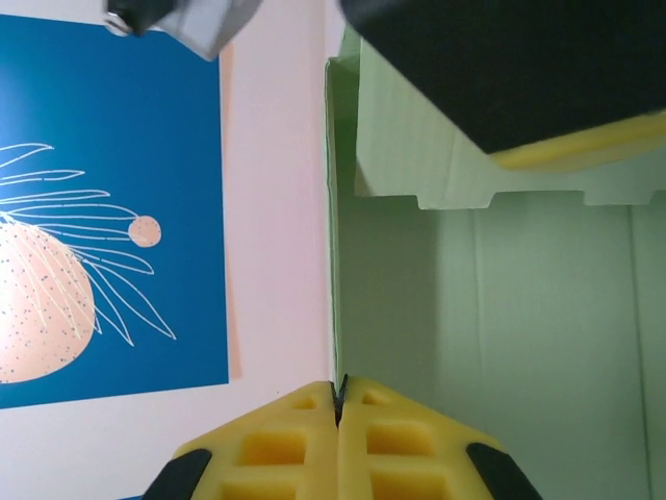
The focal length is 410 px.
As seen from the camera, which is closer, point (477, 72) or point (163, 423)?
point (477, 72)

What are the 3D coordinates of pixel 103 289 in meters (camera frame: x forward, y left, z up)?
(0.462, 0.262, -0.045)

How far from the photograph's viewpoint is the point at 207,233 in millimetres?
488

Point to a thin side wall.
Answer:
(334, 208)

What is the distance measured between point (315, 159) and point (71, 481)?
472 millimetres

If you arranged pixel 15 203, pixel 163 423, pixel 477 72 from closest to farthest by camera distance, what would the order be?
pixel 477 72 → pixel 15 203 → pixel 163 423

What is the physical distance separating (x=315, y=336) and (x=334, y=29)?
0.368 metres

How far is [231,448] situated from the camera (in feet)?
0.208

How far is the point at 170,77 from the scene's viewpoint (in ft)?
1.538

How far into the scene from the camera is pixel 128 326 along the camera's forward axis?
0.471 m

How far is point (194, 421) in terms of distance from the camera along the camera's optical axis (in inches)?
19.49

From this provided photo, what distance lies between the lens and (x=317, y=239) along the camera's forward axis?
518 millimetres

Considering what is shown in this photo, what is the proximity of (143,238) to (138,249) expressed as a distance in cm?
1.4

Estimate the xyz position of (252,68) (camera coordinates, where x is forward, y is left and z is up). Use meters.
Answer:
(0.489, 0.098, 0.217)

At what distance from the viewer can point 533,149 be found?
2.71 inches

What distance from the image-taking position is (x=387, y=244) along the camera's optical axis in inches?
4.88

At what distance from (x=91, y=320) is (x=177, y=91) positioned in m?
0.280

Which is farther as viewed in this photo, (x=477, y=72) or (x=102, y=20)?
(x=102, y=20)
